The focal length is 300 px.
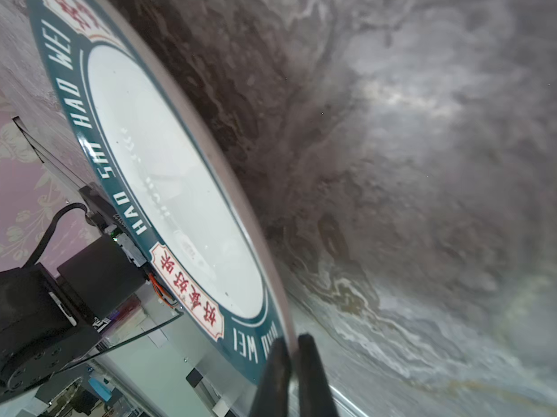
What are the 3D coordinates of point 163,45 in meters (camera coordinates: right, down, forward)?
(-0.040, -0.053, 0.102)

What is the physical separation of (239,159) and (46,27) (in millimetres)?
93

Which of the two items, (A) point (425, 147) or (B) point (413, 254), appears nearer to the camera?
(A) point (425, 147)

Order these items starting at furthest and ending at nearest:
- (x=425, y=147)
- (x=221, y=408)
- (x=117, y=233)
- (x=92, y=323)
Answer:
(x=221, y=408)
(x=117, y=233)
(x=92, y=323)
(x=425, y=147)

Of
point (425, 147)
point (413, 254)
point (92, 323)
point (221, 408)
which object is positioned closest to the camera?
point (425, 147)

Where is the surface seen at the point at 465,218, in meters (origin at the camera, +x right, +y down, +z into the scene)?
(0.041, 0.002, 0.066)

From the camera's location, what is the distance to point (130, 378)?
95.9 centimetres

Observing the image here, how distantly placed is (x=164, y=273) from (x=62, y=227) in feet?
1.627

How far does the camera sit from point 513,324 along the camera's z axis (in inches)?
2.92

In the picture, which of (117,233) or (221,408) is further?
(221,408)

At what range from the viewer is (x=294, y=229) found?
0.116 m

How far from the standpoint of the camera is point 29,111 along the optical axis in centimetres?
33.2

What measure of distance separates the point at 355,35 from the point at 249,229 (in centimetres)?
4.7

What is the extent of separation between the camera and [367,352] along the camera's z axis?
134 millimetres

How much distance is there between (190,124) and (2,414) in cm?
32.8

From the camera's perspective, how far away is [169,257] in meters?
0.205

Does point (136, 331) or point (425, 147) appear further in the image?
point (136, 331)

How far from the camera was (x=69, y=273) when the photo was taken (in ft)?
0.930

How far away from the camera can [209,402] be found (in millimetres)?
730

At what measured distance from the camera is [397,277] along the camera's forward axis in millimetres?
92

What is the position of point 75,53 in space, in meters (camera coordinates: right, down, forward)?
(-0.085, -0.061, 0.125)

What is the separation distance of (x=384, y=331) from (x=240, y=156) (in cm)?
8.1

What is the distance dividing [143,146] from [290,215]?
88 mm
